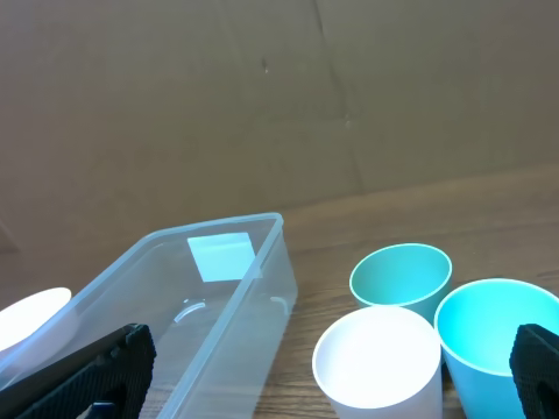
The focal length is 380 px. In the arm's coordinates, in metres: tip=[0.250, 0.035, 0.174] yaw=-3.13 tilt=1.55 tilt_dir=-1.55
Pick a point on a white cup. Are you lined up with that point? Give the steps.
White cup: pixel (379, 361)
Where the gripper would land if it went straight down: below the image
Error right in the image ≈ 0.001 m
Error up in the image ≈ 0.096 m
Image right, in the arm's axes = (cos(yaw), sin(yaw)) = (cos(-3.13), sin(-3.13)) = (-1.000, -0.012)
Image up, in the arm's axes = (-sin(yaw), cos(yaw)) = (0.012, -1.000)
Move = error right * image right + error up * image up = 0.001 * (-1.000, -0.012) + 0.096 * (0.012, -1.000) = (0.000, -0.096) m
New position = tip + move = (0.250, 0.035) + (0.000, -0.096) = (0.250, -0.061) m
Length of the move = sqrt(0.000^2 + (-0.096)^2) = 0.096 m
Lined up (within 0.02 m)? 0.096 >= 0.02, so no
